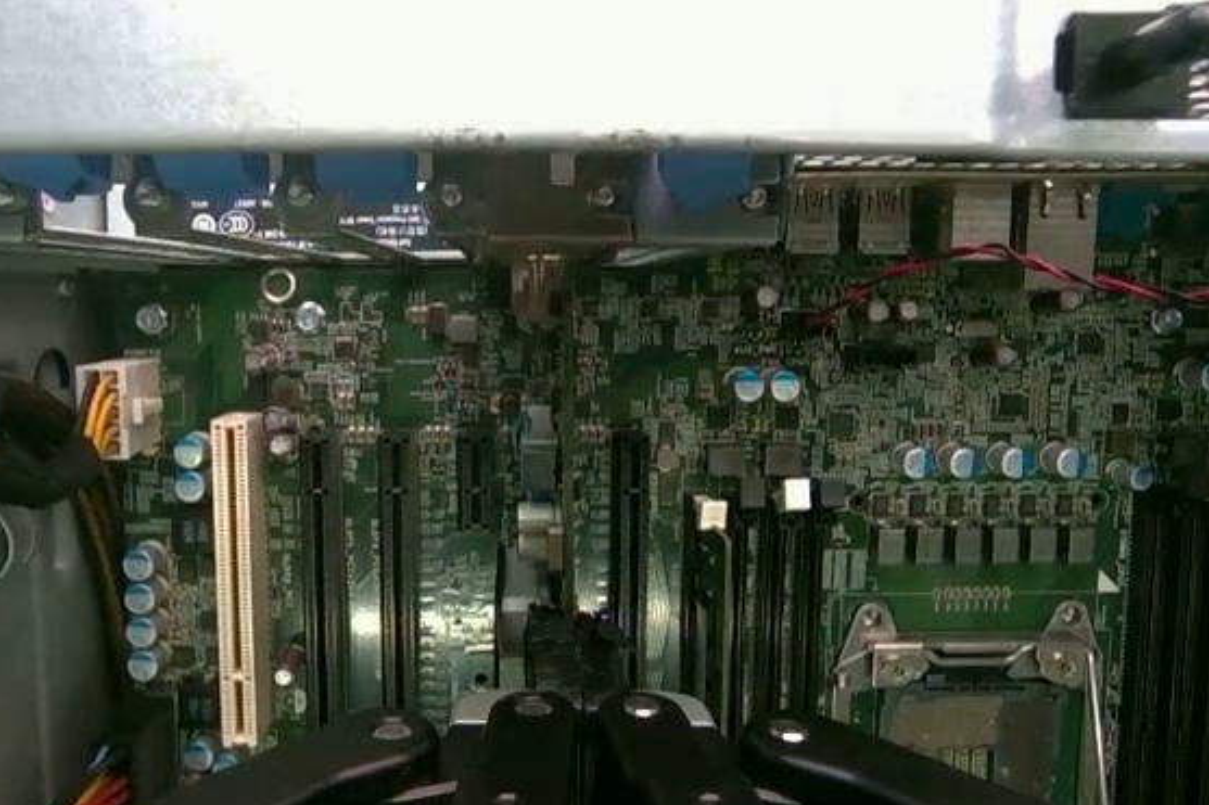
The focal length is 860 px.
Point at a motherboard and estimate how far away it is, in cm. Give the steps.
Pixel: (858, 508)
Opposite edges: (123, 479), (1131, 532)
Apparent size = sqrt((1131 - 123)^2 + (532 - 479)^2) = 1009 px
True size: about 27.5 cm
Distance from the camera = focal length * true size / apparent size = 860 * 27.5 / 1009 = 23.4 cm
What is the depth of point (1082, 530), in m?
0.226
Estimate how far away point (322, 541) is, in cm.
22.9
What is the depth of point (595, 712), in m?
0.111
